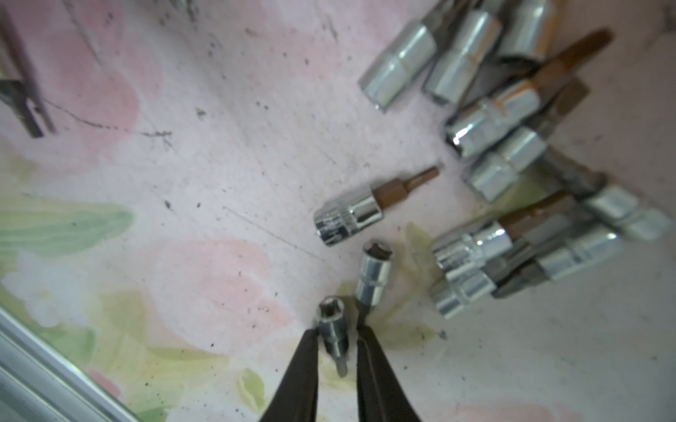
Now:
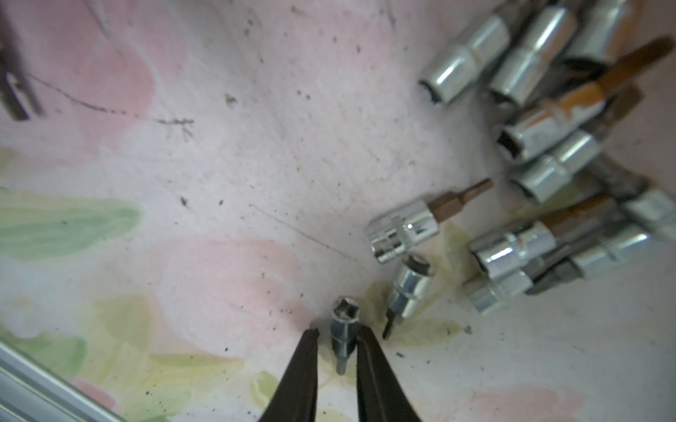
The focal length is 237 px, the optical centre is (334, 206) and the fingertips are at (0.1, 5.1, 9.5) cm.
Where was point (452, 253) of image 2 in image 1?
[417, 254]
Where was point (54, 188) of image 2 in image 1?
[65, 194]
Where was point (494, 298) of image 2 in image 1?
[456, 300]
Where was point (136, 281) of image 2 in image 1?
[132, 277]
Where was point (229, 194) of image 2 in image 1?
[204, 197]
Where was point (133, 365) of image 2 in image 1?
[133, 356]
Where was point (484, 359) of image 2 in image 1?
[464, 367]
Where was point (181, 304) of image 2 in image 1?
[171, 299]
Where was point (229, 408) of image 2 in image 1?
[218, 404]
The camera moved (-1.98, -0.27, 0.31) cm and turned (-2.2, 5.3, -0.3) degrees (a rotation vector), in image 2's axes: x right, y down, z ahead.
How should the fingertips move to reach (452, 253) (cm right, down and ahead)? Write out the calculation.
Match in image 1: (417, 254)
Lens distortion: small
With the camera's turn undone = (417, 254) rotated by (2.2, -5.3, 0.3) degrees = (392, 244)
Shift in x = 392 - 452 = -60 px
Pixels from centre = 392 - 334 = 58 px
Depth = (focal length * move right - pixels from centre * move ahead) / shift = (237 * (-1.98) - 58 * 0.31) / (-60) = (-469.26 - 17.98) / (-60) = -487.24 / (-60) = 8.1 cm
Right of the camera = (x - centre x) * depth / focal length = (452 - 334) * 8.1 / 237 = 4.0 cm
Down from the camera = (y - centre y) * depth / focal length = (253 - 206) * 8.1 / 237 = 1.6 cm
Offset = (right, down, depth) - fingertips = (4.0, 1.6, 8.1) - (0.1, 5.1, 9.5) = (3.9, -3.5, -1.4) cm
Between the fingers? no
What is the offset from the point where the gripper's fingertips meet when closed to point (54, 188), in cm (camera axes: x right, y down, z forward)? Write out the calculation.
Match in image 1: (65, 194)
Lens distortion: small
With the camera's turn undone = (65, 194) rotated by (2.2, -5.3, 0.3) degrees = (8, 181)
Shift in x = 8 - 54 = -46 px
Pixels from centre = 8 - 334 = -326 px
Depth = (focal length * move right - pixels from centre * move ahead) / shift = (237 * (-1.98) - (-326) * 0.31) / (-46) = (-469.26 - (-101.06)) / (-46) = -368.2 / (-46) = 8.0 cm
Right of the camera = (x - centre x) * depth / focal length = (54 - 334) * 8.0 / 237 = -9.5 cm
Down from the camera = (y - centre y) * depth / focal length = (188 - 206) * 8.0 / 237 = -0.6 cm
Offset = (right, down, depth) - fingertips = (-9.5, -0.6, 8.0) - (0.1, 5.1, 9.5) = (-9.6, -5.7, -1.5) cm
Between the fingers? no
